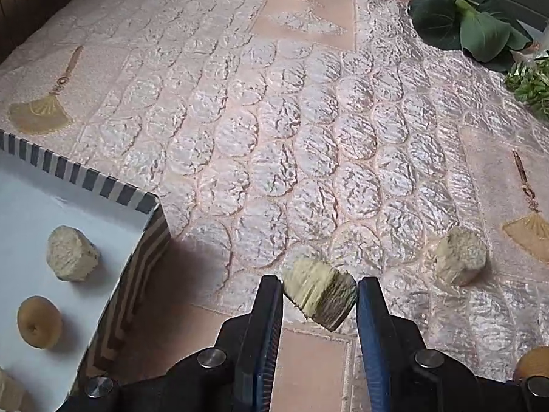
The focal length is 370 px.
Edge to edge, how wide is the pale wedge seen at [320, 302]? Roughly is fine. Close to 2 centimetres.
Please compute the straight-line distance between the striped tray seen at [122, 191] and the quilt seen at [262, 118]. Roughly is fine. About 12 centimetres.
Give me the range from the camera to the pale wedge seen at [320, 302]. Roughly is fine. I'd estimate 11 centimetres.
